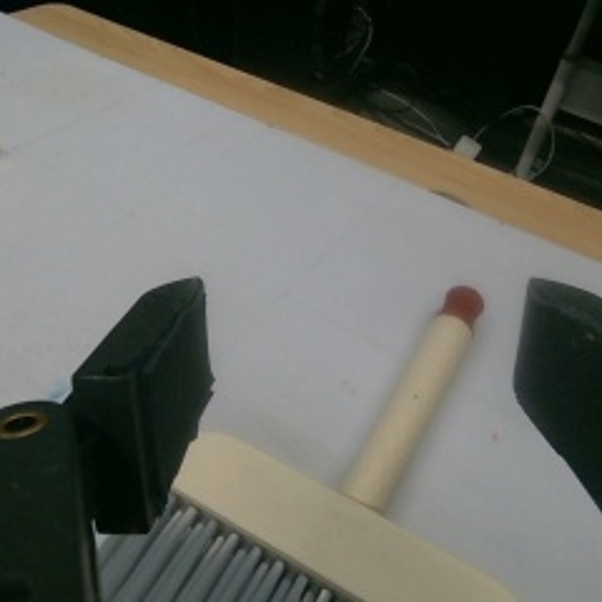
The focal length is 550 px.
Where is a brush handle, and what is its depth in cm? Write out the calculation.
Position in the image: (374, 477)
Endpoints: (396, 385), (436, 407)
Apparent span = √((436 - 396)² + (407 - 385)²) = 46 px
Actual span ≈ 2.1 cm
Distance = focal length · actual span / apparent span = 550 · 2.1 / 46 = 25.1 cm
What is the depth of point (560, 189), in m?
1.68
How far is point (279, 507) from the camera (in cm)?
20.3
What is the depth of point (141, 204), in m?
0.36
